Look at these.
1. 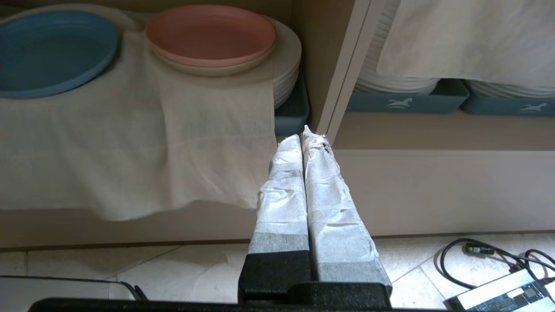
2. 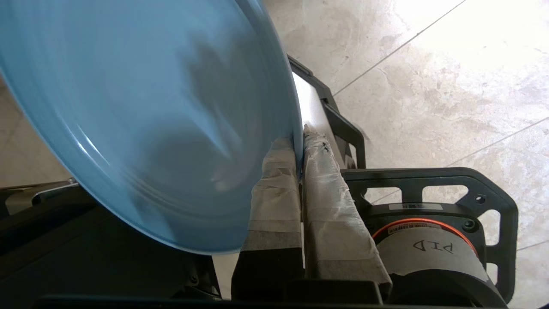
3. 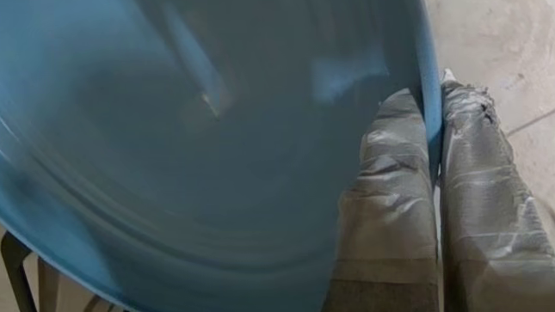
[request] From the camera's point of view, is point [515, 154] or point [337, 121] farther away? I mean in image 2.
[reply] point [515, 154]
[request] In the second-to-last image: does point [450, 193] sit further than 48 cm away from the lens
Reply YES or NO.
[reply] YES
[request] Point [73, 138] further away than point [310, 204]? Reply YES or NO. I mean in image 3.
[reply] YES
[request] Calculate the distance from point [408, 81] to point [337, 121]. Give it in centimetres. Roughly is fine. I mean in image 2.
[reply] 26 cm
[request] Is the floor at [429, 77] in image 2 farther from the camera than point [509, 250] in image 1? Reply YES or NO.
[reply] NO
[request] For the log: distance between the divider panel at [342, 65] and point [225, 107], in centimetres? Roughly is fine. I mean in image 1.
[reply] 16 cm
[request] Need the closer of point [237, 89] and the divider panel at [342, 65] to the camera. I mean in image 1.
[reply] the divider panel at [342, 65]
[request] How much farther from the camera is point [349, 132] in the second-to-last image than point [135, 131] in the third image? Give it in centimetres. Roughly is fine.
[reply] 33 cm
